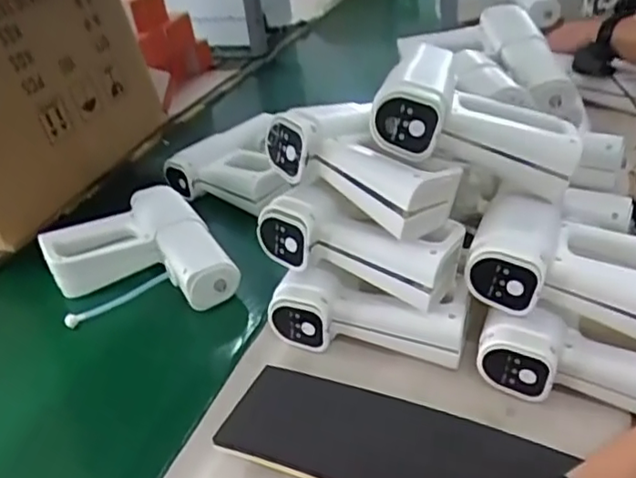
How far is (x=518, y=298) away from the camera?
51.7 centimetres

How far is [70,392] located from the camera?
0.880m

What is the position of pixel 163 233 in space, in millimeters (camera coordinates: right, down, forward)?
(-181, -6, 736)

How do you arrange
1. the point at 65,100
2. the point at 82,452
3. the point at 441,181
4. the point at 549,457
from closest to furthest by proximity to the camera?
the point at 549,457 < the point at 441,181 < the point at 65,100 < the point at 82,452

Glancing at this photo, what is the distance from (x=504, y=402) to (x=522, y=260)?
0.420 feet

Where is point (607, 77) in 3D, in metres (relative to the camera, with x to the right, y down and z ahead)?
(0.427, -0.239, 0.928)

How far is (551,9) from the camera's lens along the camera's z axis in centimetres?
116.4

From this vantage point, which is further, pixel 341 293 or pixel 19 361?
pixel 19 361

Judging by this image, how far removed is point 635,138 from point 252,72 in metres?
0.803

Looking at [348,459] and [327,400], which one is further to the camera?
[327,400]

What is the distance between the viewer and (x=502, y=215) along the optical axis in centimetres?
58.7

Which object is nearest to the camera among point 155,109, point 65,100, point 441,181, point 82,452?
point 441,181

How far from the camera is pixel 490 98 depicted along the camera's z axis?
0.595m

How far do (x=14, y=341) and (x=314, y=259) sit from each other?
476 millimetres

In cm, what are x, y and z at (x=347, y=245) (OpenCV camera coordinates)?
(2.7, 0.6, 56.2)

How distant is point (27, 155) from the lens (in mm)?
776

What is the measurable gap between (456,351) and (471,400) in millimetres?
43

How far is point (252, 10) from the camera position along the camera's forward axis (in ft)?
4.373

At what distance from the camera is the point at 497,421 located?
506 mm

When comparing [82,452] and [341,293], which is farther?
[82,452]

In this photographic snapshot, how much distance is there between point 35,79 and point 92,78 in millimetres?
90

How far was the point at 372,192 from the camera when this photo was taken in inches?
21.13

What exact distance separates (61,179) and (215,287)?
30.1 cm
